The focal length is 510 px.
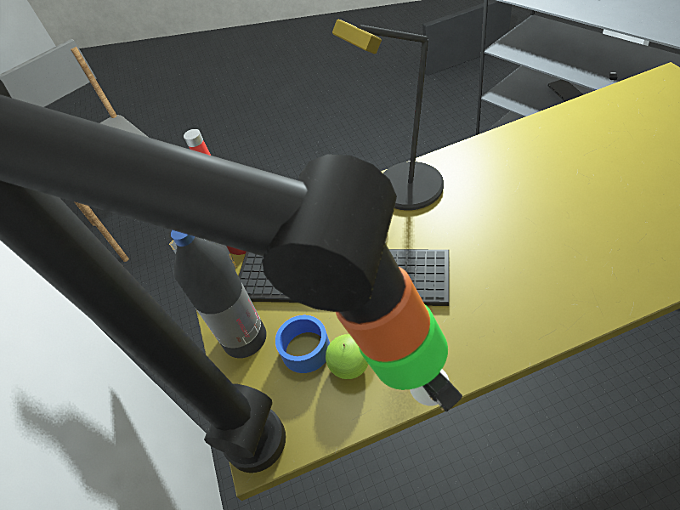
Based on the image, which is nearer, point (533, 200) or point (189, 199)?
point (189, 199)

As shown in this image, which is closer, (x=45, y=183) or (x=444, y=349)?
(x=45, y=183)

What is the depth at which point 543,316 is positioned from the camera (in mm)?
907

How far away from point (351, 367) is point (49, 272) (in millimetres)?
509

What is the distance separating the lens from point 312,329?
3.120ft

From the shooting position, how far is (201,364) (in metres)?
0.63

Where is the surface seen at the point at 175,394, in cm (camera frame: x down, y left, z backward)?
(55.0, 64.7, -198.8)

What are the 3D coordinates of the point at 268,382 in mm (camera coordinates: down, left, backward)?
(230, 129, -910)

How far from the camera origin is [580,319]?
2.928ft

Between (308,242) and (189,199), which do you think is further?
(189,199)

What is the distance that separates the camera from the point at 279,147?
2.88 meters

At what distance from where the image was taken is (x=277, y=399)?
2.909 feet

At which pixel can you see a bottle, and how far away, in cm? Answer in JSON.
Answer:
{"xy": [218, 295], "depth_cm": 80.2}

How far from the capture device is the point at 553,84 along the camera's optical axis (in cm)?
189.5

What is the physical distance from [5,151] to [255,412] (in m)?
0.52

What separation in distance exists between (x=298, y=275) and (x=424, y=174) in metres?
0.87

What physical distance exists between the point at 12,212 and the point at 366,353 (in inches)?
12.15

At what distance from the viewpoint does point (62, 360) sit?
1026mm
